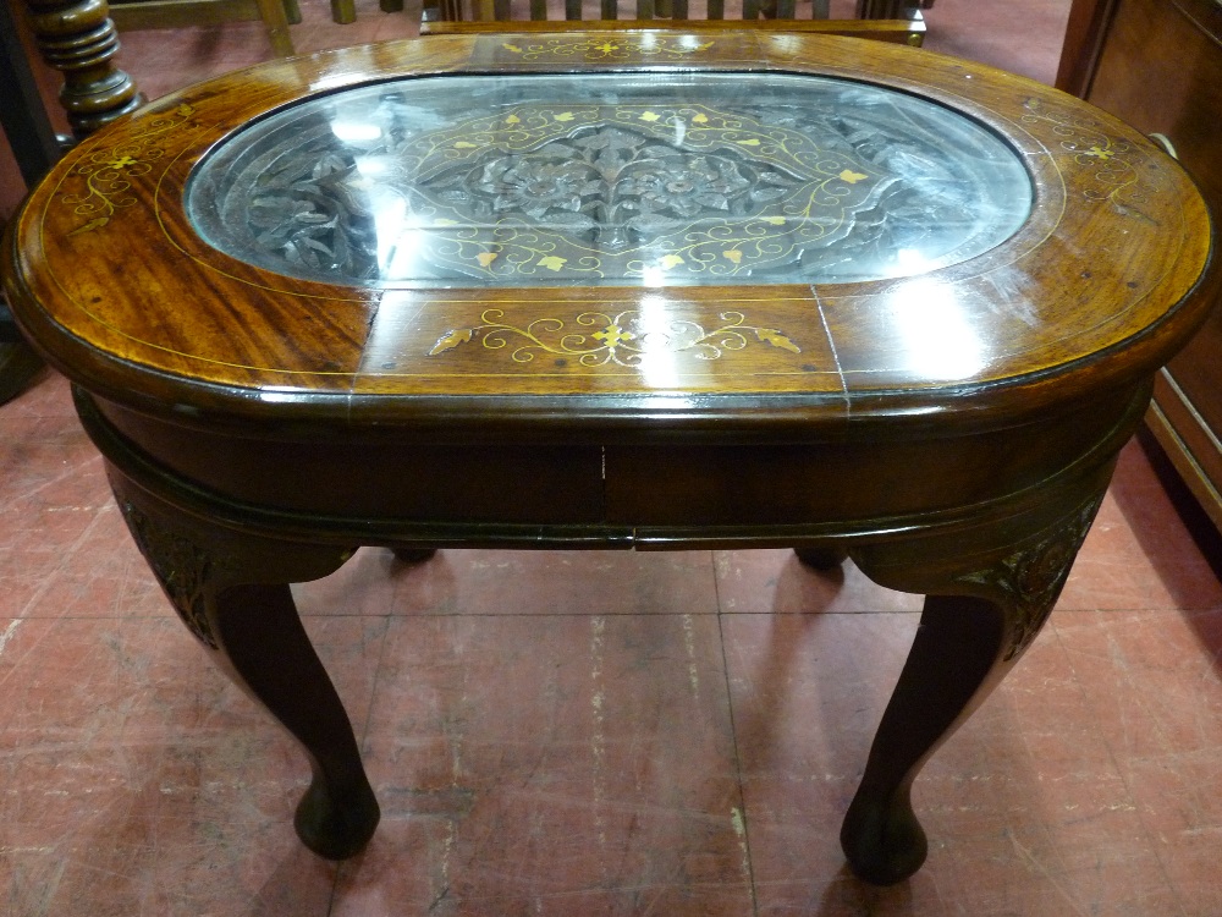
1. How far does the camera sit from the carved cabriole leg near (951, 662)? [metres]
0.854 meters
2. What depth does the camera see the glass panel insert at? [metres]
0.938 meters
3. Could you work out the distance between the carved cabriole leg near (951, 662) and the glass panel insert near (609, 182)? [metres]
0.388 meters
